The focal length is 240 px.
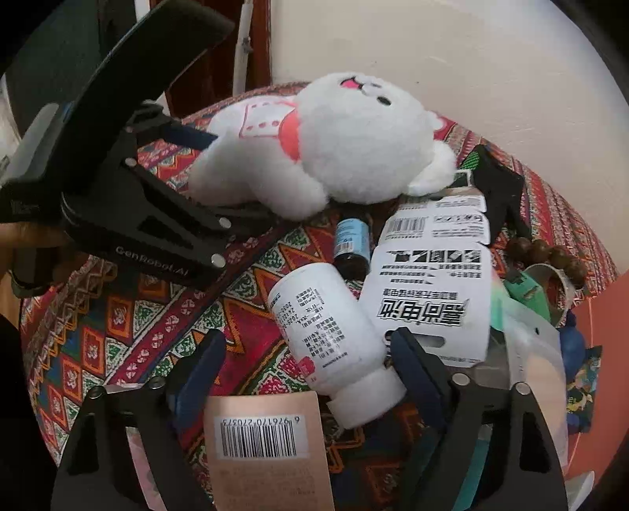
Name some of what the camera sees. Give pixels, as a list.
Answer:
- barcoded tan card (263, 440)
- orange wall (611, 353)
- white bottle (334, 342)

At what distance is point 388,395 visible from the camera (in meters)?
0.100

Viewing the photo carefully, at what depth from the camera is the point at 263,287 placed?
16.5 centimetres

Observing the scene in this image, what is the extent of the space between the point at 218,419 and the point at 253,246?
0.123 m

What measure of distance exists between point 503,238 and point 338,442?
257 millimetres

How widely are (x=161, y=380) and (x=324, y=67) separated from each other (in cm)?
79.2

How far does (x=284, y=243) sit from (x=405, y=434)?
161 mm

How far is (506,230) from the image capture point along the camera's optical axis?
0.700ft

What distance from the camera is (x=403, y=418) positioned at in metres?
0.119

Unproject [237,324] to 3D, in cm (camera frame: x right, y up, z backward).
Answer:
(-4.7, -3.6, -14.9)

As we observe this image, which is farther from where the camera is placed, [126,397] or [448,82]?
[448,82]

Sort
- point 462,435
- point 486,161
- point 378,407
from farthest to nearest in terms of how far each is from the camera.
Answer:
point 486,161
point 378,407
point 462,435

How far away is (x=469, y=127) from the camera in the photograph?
0.425 m

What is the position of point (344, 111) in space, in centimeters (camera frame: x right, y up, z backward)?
(2.3, 10.2, -13.5)

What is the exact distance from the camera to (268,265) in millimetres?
174

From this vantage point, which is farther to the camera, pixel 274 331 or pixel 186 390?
pixel 274 331

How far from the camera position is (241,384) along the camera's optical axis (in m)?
0.127

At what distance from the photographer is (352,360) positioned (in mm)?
106
